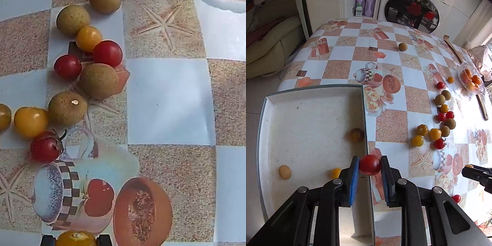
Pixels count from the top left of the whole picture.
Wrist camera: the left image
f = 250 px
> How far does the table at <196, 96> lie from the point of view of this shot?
180 millimeters
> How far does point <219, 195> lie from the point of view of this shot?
162 millimeters
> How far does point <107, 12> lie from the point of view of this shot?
198 millimeters
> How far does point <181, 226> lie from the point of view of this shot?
160 millimeters
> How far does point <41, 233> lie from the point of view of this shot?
169 millimeters
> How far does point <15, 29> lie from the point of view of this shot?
216 millimeters
